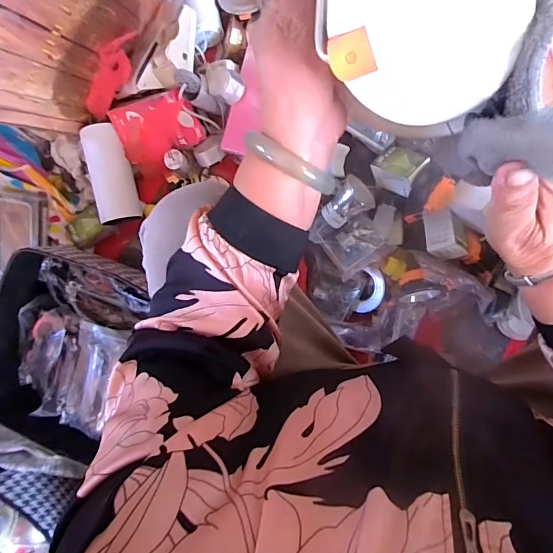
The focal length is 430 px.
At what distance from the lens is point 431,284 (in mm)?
708

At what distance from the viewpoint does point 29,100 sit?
24.23 inches

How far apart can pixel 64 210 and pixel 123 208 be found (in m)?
0.134

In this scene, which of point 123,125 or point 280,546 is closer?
point 280,546

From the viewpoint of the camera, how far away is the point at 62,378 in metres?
0.798

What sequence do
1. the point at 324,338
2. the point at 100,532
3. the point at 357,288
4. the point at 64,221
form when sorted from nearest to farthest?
the point at 100,532, the point at 324,338, the point at 357,288, the point at 64,221

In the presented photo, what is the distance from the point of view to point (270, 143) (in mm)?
295

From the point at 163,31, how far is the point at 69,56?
0.210 meters

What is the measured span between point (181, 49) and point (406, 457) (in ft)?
2.378

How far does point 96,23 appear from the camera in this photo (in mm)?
613

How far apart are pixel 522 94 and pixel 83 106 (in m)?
0.742

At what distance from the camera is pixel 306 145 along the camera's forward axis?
0.945 ft

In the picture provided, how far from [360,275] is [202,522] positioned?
63.9 cm

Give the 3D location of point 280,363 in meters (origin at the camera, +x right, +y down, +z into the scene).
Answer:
(0.004, 0.091, 0.449)

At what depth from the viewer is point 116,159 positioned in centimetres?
80.5

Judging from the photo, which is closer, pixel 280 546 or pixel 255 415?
pixel 280 546

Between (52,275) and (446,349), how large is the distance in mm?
758

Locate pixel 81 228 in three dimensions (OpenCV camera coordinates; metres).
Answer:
(-0.388, -0.096, 0.845)

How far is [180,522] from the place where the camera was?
0.206m

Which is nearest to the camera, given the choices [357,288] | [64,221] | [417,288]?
[417,288]

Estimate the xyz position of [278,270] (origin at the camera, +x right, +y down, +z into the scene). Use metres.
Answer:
(0.002, -0.005, 0.317)

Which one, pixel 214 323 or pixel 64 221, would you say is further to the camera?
pixel 64 221

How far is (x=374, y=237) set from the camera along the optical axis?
749mm
